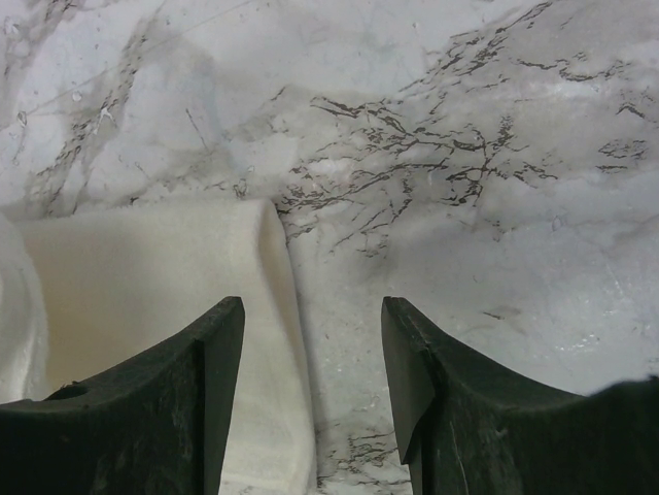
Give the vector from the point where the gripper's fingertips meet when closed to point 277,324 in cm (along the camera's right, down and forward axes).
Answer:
(-1.8, 1.6, 5.5)

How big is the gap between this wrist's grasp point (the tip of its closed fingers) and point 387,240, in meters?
0.05

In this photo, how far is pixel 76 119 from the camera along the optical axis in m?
0.23

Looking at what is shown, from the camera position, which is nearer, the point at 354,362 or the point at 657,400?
the point at 657,400

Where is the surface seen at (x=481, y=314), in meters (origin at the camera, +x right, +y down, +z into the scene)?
(0.062, 0.027, 0.181)

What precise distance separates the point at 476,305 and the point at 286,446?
0.11 meters

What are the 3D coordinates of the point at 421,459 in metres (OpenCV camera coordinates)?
(0.019, 0.045, 0.093)

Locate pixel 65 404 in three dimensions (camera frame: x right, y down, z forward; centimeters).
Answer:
(-3.8, 2.3, 6.4)

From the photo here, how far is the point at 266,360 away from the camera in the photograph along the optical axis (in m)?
0.21

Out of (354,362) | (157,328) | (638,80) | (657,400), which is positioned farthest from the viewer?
(157,328)

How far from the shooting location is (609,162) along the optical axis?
0.509 feet

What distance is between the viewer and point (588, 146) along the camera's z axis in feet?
0.51

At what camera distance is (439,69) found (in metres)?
0.17

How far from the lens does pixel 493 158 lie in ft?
0.55

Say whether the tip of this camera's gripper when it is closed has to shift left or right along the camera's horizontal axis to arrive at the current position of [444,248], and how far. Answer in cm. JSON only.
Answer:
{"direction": "right", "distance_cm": 5.2}

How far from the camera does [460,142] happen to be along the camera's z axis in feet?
0.56

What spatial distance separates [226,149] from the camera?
8.04 inches

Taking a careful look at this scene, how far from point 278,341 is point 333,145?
3.59 inches

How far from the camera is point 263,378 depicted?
0.689 feet

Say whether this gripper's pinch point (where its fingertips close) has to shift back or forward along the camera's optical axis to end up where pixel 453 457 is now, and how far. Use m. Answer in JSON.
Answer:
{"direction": "back", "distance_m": 0.079}

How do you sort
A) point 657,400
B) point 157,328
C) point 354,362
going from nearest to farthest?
point 657,400 < point 354,362 < point 157,328

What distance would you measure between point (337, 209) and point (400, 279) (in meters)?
0.04

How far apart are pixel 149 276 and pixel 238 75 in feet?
0.34

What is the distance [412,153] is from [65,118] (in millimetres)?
181

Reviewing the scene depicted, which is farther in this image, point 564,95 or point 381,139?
point 381,139

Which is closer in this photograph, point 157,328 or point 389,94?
point 389,94

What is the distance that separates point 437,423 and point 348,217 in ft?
0.40
